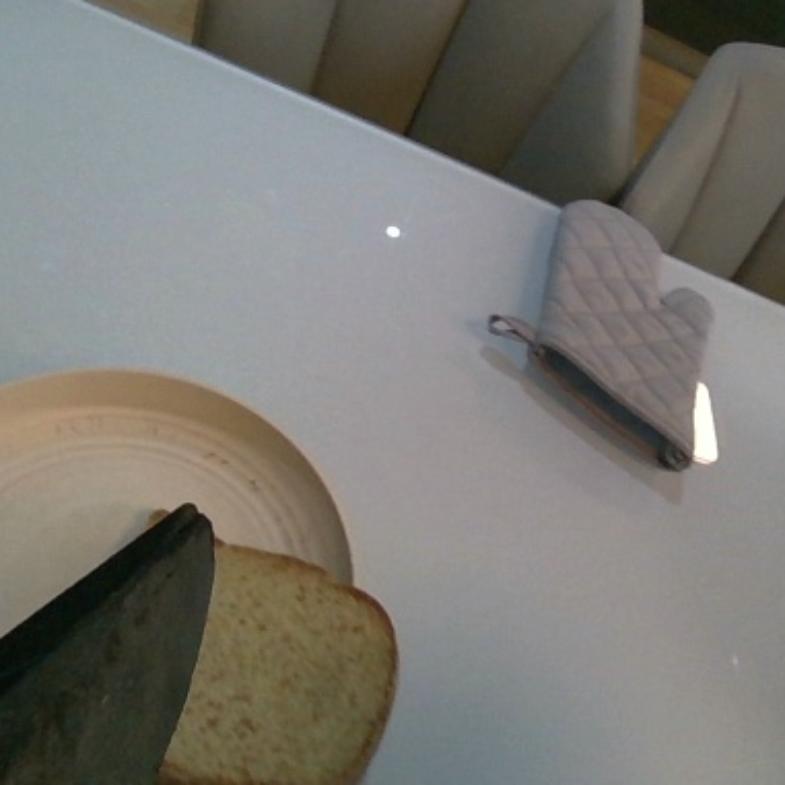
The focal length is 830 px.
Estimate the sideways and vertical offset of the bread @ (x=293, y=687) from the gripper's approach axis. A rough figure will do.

Move the gripper 8 cm left and 22 cm down.

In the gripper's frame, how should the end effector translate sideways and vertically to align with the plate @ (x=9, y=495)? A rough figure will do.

Shift 23 cm left and 18 cm down.

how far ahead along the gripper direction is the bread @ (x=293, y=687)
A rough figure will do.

Around 15 cm forward.

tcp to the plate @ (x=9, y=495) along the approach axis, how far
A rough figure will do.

Estimated 23 cm.

